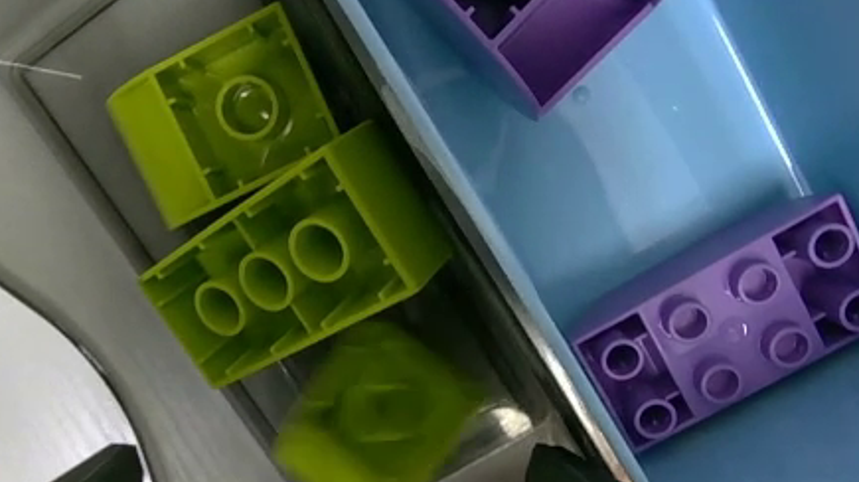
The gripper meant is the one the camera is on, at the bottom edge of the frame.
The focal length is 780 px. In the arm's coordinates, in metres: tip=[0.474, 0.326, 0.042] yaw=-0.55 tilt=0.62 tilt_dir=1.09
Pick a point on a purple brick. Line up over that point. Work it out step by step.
Purple brick: pixel (775, 293)
Spot straight below the gripper: (340, 412)
Offset right in the picture: about 0.092 m
Offset up in the picture: about 0.028 m
Picture right, in the arm's axes = (cos(yaw), sin(yaw)) = (cos(-0.55), sin(-0.55)) = (0.853, -0.523)
Picture up, in the arm's axes = (-sin(yaw), cos(yaw)) = (0.523, 0.853)
Move = offset right * picture right + offset up * picture up = 0.092 * (0.853, -0.523) + 0.028 * (0.523, 0.853) = (0.093, -0.024) m
Target = tip + move = (0.474, 0.326) + (0.093, -0.024) = (0.567, 0.302) m
Distance to move = sqrt(0.093^2 + (-0.024)^2) = 0.096 m
Lined up before the move (within 0.02 m)? 0.096 >= 0.02, so no
